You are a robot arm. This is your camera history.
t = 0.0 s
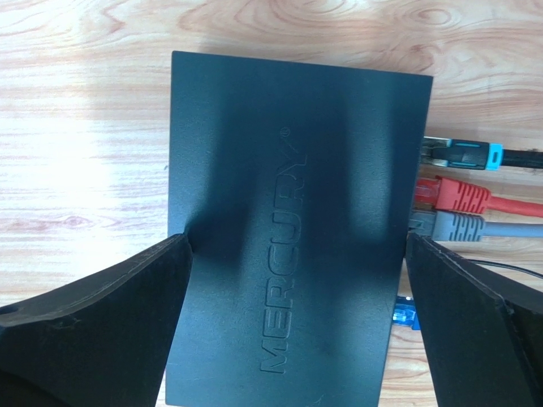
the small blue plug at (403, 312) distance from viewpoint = 16 cm
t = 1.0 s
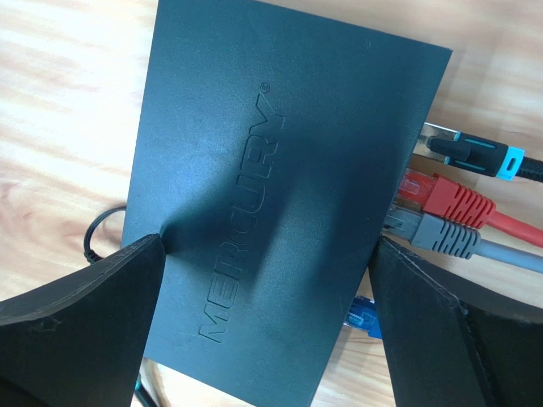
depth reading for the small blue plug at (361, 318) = 15 cm
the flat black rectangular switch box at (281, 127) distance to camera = 13 cm
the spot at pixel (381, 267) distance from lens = 13 cm
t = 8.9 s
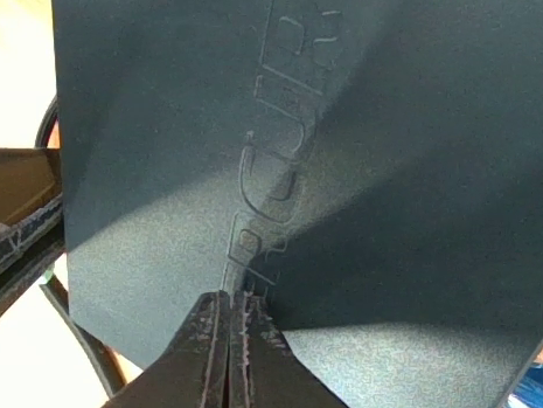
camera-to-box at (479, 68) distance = 9 cm
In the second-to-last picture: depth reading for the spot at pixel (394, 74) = 12 cm
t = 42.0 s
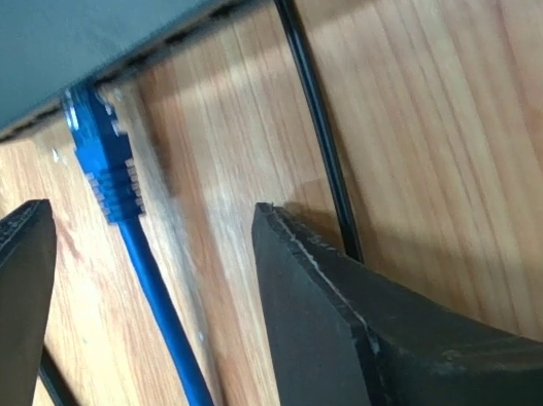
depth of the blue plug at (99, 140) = 16 cm
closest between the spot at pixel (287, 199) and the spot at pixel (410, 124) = The spot at pixel (410, 124)
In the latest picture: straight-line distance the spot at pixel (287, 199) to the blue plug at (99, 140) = 5 cm
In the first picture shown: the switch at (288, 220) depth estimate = 14 cm
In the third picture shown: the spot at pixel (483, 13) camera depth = 9 cm
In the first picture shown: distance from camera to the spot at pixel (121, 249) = 19 cm
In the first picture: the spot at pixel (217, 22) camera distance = 16 cm
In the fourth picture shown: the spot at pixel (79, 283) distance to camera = 21 cm
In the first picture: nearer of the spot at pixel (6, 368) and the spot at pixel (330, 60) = The spot at pixel (6, 368)
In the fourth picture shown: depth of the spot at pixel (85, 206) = 20 cm
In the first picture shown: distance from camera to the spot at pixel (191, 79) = 14 cm
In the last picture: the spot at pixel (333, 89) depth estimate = 14 cm
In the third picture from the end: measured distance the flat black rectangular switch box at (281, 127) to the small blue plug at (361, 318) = 8 cm
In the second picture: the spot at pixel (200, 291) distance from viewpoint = 15 cm
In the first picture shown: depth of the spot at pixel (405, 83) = 13 cm
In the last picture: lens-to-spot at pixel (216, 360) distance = 18 cm
